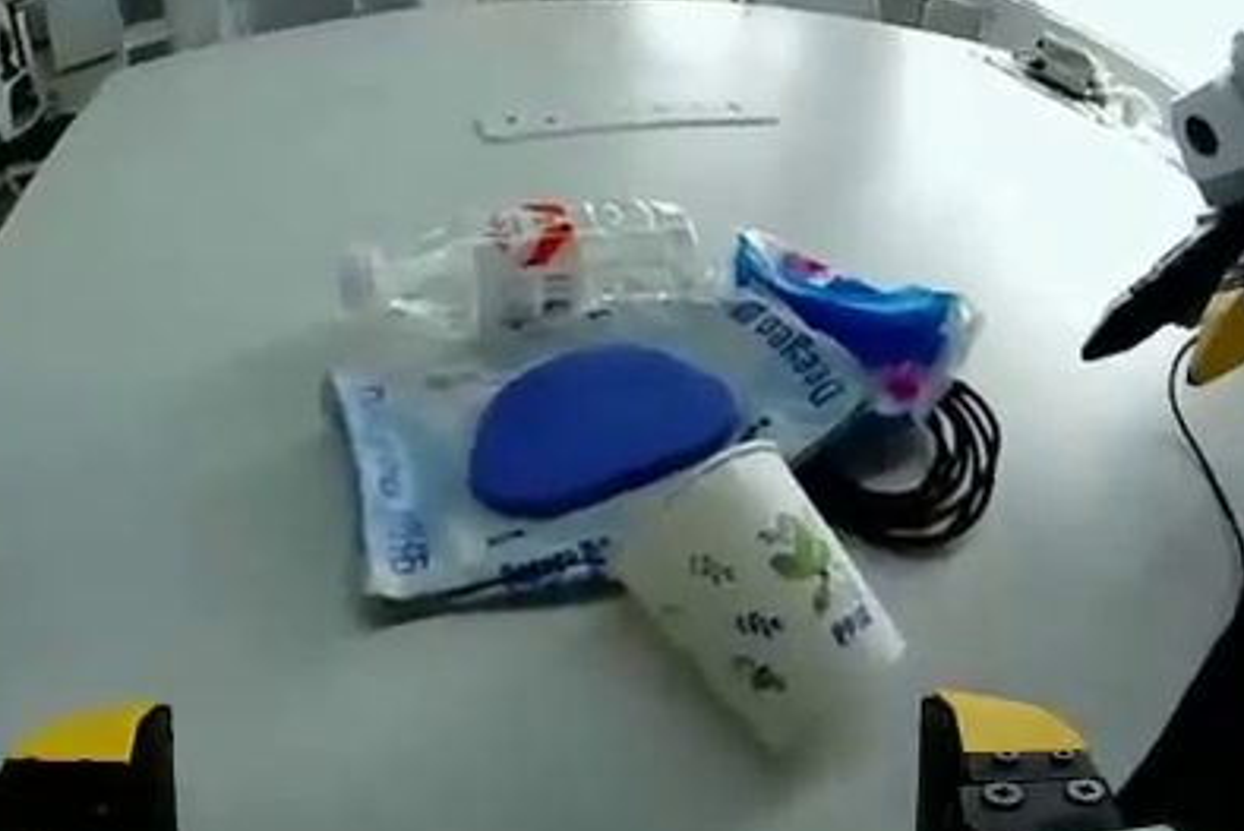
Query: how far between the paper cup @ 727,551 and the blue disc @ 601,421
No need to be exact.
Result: The Euclidean distance from the paper cup @ 727,551 to the blue disc @ 601,421 measures 10cm.
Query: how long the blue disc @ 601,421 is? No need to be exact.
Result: The estimated length of the blue disc @ 601,421 is 11cm.
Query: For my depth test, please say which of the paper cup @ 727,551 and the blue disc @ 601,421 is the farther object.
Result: Of the two, the paper cup @ 727,551 and the blue disc @ 601,421, the farther is the blue disc.
